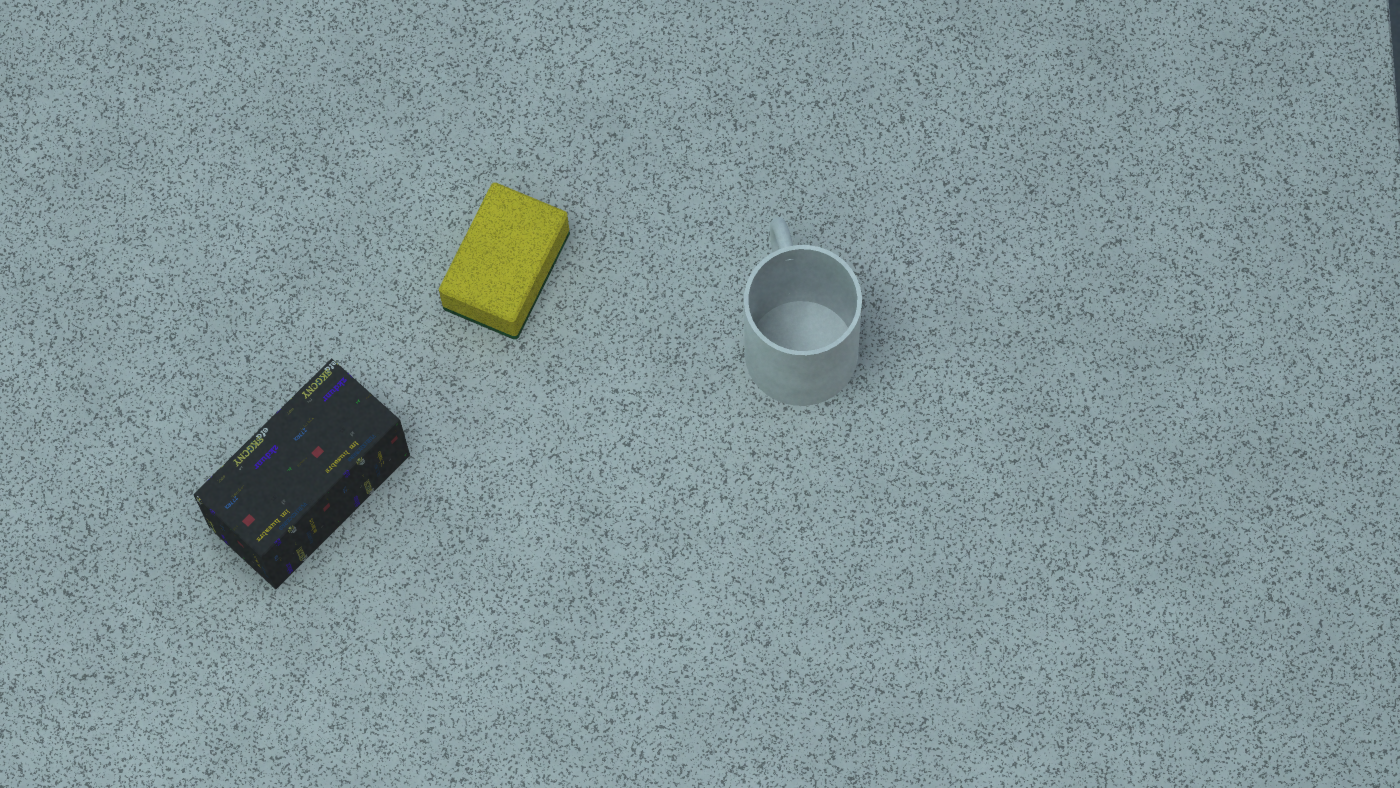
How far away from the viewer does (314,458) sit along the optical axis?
2420 millimetres

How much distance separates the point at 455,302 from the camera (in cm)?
250.6

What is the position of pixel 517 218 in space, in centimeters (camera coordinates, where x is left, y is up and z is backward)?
(12.4, 12.0, -251.6)

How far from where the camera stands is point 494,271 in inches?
98.56

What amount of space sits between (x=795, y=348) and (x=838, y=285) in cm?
6.7

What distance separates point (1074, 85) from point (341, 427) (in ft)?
1.881

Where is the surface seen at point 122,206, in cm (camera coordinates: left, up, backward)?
(40.1, 13.0, -256.4)

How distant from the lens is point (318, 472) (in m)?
2.417

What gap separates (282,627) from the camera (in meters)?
2.462

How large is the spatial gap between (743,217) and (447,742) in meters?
0.421

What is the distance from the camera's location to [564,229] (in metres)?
2.528

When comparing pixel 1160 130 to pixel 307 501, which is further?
pixel 1160 130

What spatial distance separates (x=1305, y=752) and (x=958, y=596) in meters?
0.249

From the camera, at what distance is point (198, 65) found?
102.30 inches

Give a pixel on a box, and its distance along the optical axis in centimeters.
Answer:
(303, 473), 241.7 centimeters

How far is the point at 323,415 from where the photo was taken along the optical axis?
2.430 metres
